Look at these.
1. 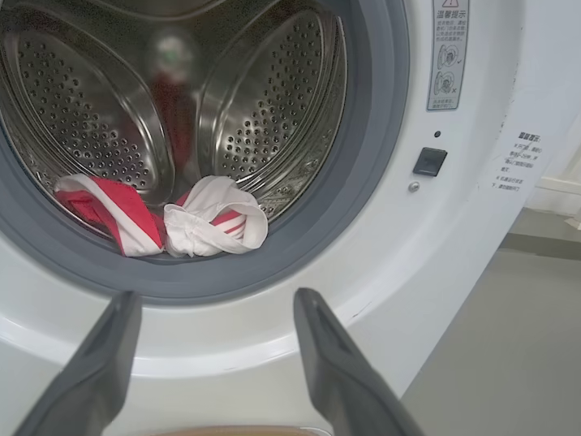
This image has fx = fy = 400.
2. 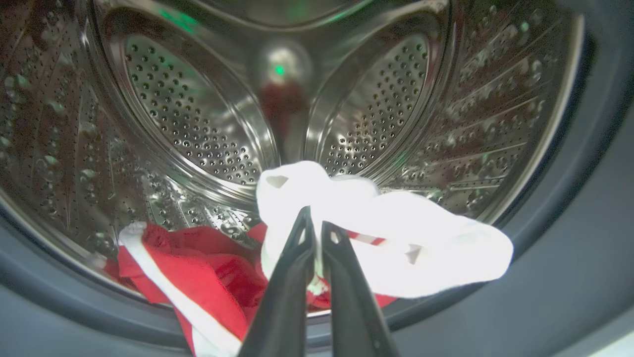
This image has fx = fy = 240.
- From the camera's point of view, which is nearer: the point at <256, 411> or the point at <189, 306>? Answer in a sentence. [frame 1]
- The point at <189, 306> is closest.
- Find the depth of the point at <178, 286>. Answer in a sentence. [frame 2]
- The depth is 6.3 inches.
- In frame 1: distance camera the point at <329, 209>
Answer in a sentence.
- The depth is 13.7 inches.
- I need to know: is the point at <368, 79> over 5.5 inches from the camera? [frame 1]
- Yep
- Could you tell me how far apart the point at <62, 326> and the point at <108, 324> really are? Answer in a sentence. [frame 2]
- That's roughly 1.1 inches.
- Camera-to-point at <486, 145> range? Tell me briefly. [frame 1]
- Maybe 13.2 inches.
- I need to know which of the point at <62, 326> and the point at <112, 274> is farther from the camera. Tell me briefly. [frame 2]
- the point at <112, 274>
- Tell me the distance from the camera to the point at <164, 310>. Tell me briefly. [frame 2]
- Around 7.0 inches.
